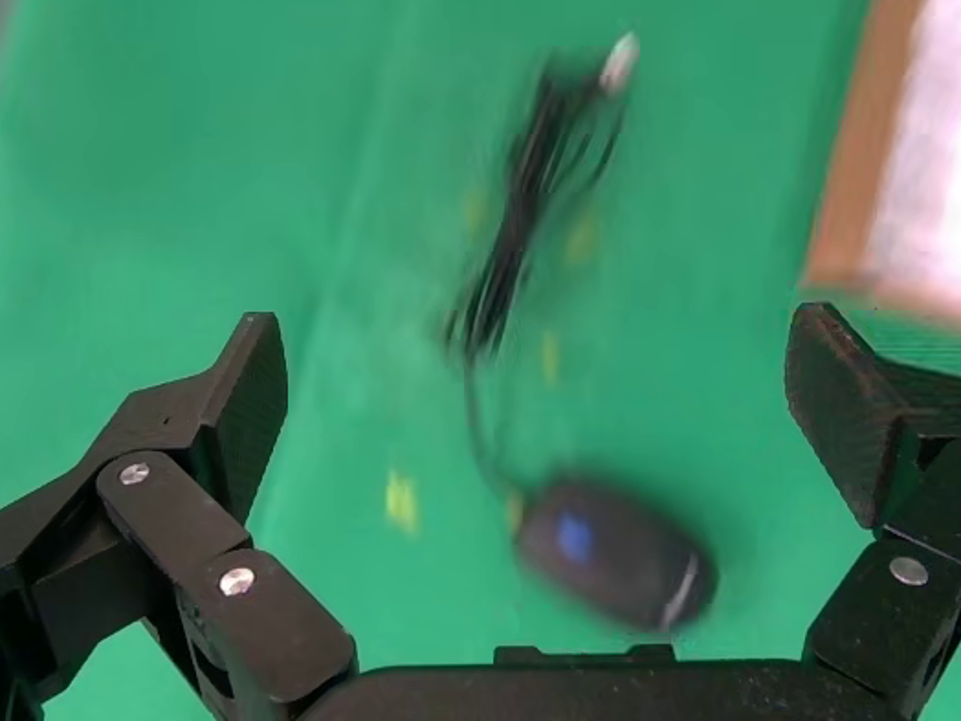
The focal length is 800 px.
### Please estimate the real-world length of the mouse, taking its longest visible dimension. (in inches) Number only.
3.8

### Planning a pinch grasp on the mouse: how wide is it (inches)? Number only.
2.2

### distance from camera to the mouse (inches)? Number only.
15.1

